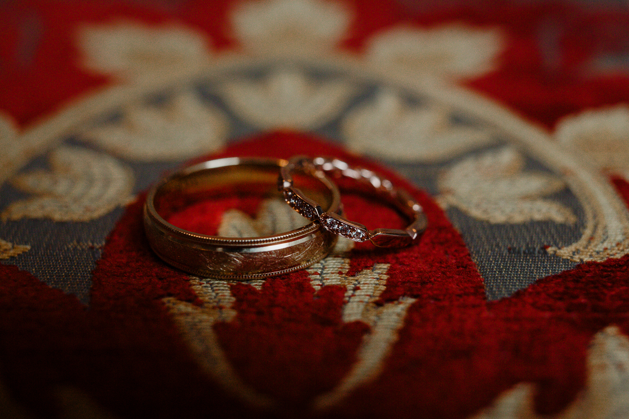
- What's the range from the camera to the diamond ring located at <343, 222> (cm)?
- 7 cm
